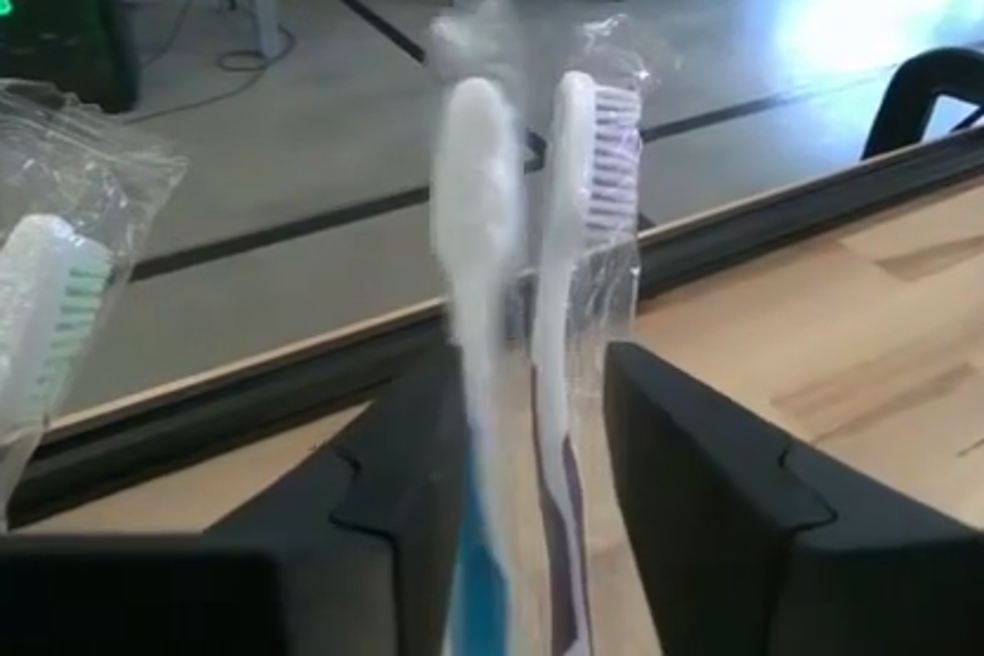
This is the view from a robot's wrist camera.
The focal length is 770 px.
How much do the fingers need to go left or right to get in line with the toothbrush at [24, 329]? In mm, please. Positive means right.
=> -66
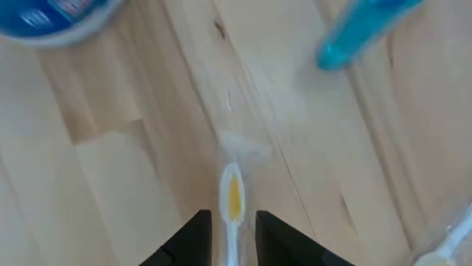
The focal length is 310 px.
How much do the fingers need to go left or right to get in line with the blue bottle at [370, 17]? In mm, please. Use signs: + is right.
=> 50
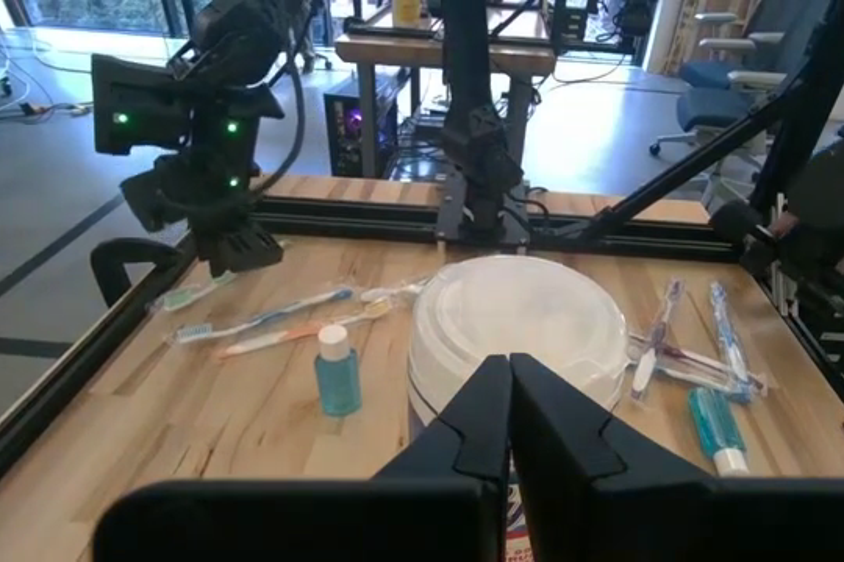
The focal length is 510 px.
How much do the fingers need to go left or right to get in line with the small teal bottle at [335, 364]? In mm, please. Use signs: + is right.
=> -116
